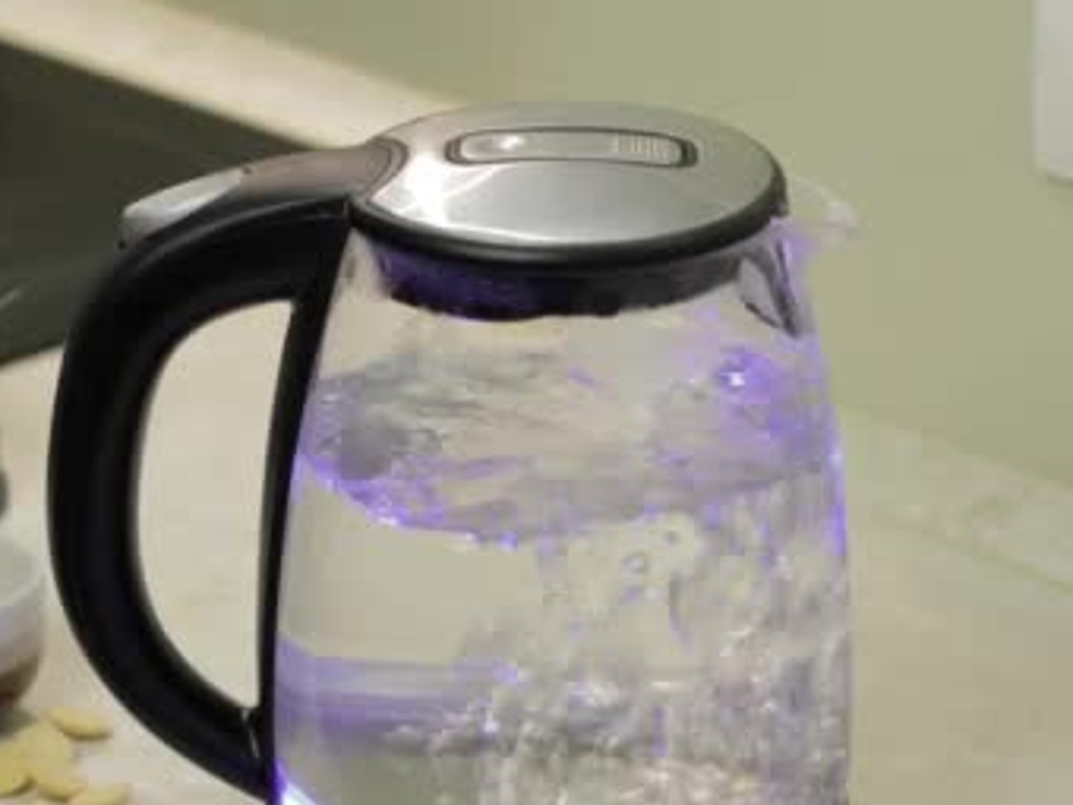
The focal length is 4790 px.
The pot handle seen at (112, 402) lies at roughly one hundred thirty-five centimetres from the camera.
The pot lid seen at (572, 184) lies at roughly one hundred thirty centimetres from the camera.
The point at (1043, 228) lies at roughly one hundred sixty-nine centimetres from the camera.
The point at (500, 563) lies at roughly one hundred thirty-two centimetres from the camera.
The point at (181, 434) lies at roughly one hundred seventy-one centimetres from the camera.
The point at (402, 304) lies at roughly one hundred thirty-three centimetres from the camera.
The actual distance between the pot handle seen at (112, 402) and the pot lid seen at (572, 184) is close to fifteen centimetres.
